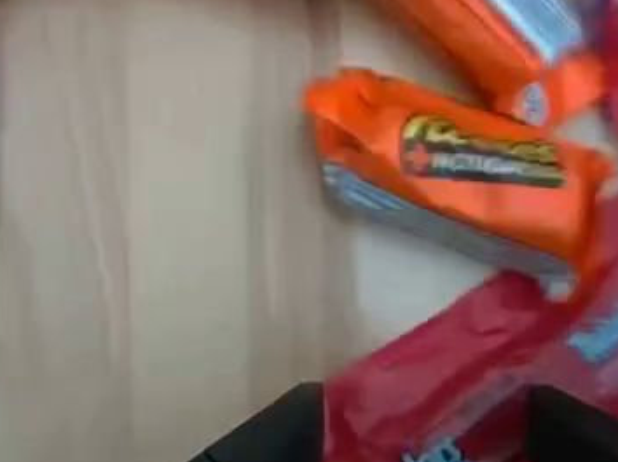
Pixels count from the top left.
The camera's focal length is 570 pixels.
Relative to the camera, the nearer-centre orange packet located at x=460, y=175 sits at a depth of 4 inches.
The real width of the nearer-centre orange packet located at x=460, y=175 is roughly 1 inch.
